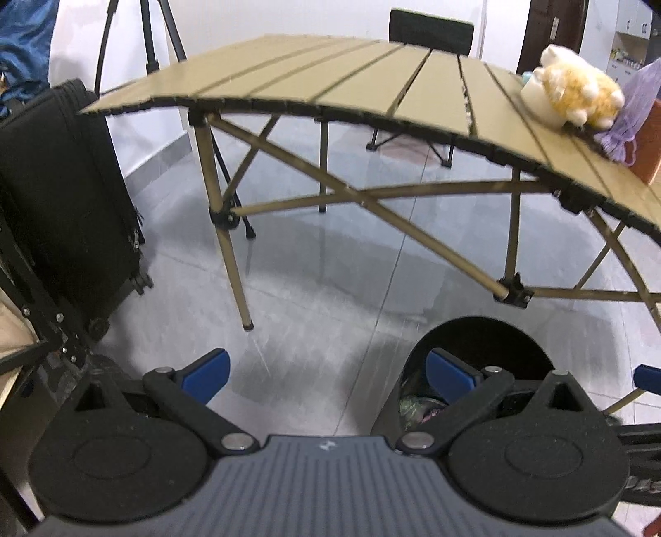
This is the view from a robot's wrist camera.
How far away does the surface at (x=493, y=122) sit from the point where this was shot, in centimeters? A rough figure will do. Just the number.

20

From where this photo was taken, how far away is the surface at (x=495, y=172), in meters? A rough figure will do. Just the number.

1.13

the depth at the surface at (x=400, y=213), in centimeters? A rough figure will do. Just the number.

91

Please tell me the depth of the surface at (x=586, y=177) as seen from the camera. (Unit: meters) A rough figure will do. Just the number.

0.16

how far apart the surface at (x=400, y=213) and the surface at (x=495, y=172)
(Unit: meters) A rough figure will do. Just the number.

0.60

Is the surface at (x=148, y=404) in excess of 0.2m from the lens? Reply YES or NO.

NO

